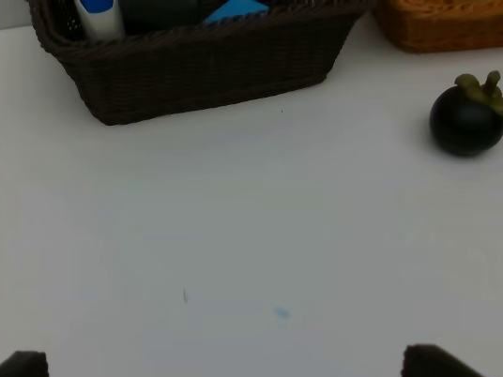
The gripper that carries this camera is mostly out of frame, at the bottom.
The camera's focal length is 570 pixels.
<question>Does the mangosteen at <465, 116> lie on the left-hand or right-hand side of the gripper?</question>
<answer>right</answer>
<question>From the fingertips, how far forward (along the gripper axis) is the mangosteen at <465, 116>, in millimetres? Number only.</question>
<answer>364</answer>
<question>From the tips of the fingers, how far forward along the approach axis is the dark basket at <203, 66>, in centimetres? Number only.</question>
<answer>39.5</answer>
